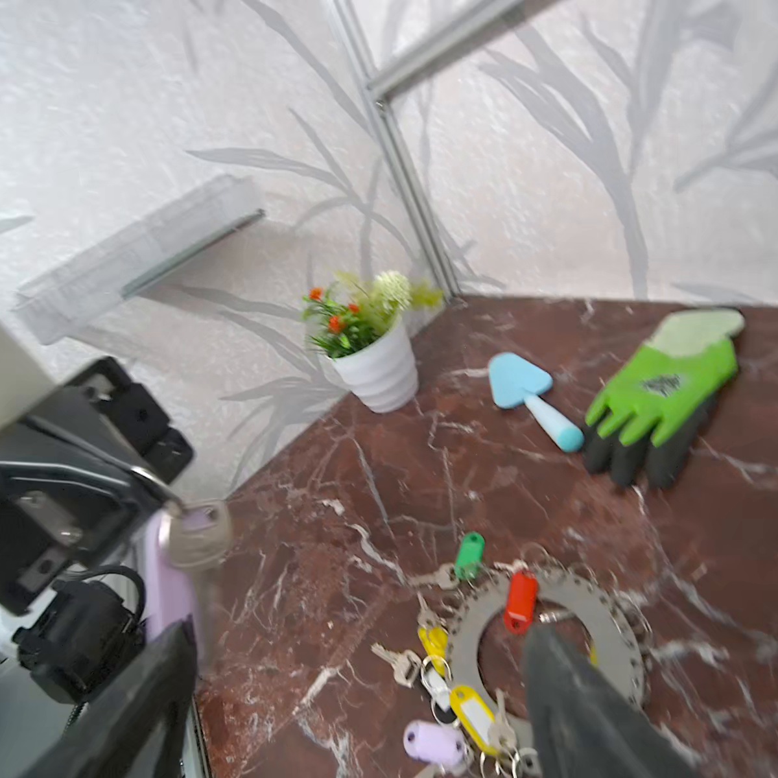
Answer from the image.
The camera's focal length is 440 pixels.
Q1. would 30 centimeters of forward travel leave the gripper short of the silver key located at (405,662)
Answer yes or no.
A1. no

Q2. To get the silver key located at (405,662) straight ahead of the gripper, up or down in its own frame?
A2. down

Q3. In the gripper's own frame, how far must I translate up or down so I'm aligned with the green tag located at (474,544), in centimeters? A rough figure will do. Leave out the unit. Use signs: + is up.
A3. -23

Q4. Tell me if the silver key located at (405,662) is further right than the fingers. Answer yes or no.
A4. yes

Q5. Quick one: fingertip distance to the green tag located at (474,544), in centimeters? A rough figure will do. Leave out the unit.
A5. 37

